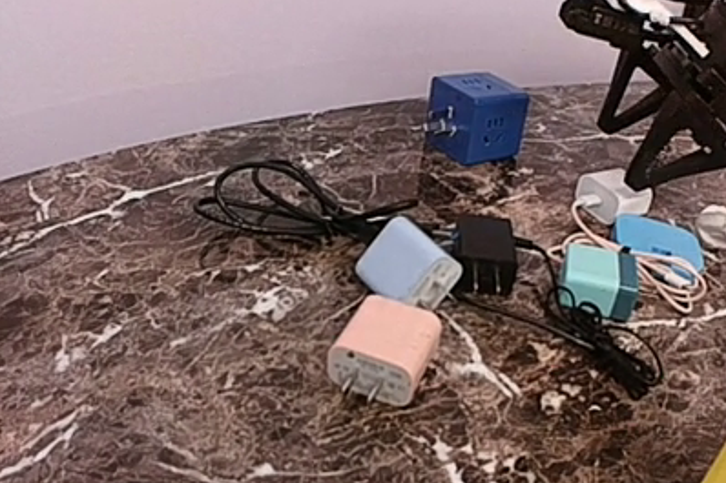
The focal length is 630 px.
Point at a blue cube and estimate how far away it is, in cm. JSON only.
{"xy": [475, 124], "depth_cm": 46.8}
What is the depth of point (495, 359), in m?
0.324
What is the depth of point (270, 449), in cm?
26.7
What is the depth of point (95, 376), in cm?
28.8
